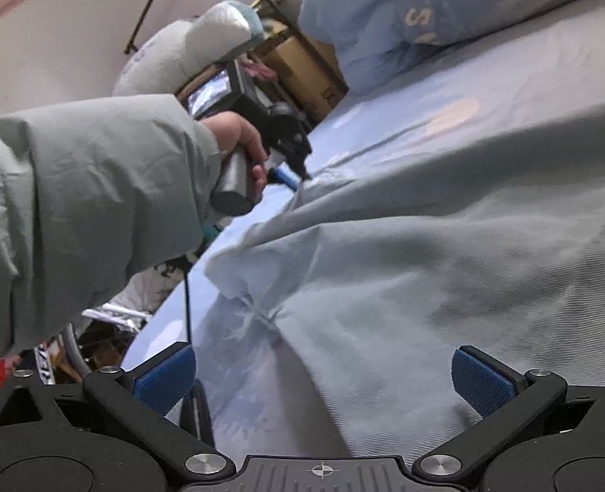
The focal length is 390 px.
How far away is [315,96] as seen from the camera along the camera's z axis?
133.7cm

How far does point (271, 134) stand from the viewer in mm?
366

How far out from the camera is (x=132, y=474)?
5.1cm

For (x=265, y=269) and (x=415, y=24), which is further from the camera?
(x=415, y=24)

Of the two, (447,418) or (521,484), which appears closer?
(521,484)

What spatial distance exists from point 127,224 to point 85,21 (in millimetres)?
2149

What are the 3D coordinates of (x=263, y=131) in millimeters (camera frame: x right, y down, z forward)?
(-37, -106, 360)

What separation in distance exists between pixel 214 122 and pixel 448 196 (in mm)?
183

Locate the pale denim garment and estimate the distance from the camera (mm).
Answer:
(515, 236), 192 mm

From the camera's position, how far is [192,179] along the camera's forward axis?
259 mm

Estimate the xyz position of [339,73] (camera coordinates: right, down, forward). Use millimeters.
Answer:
(132, -640, 1387)

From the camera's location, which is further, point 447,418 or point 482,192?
point 482,192

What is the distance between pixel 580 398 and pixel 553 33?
527mm

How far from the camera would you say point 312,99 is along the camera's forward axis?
1337 millimetres

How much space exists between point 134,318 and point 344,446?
122.3 cm

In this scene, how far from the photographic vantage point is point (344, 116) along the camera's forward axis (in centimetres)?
85.5

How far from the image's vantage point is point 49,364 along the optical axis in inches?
42.47

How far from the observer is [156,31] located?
168.3cm
